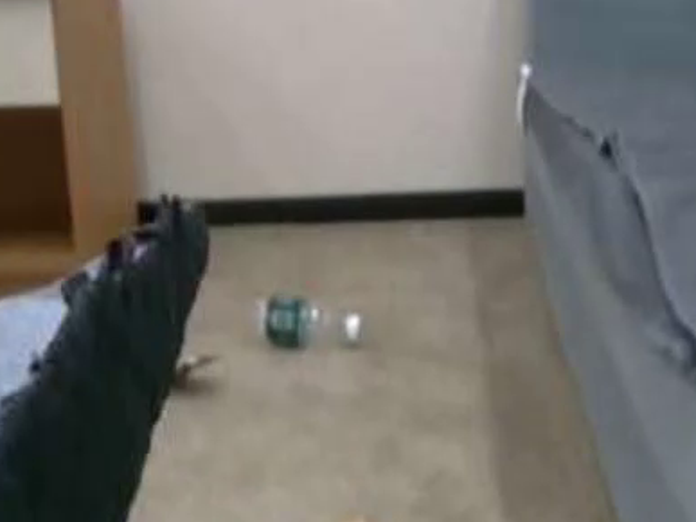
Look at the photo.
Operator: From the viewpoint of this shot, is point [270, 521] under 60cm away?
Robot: No
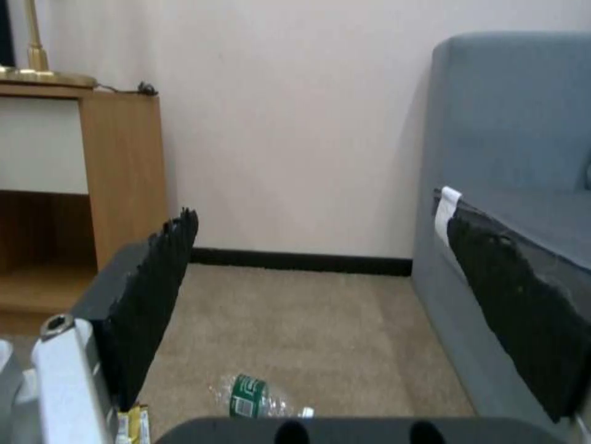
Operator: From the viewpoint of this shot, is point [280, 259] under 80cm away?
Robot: No
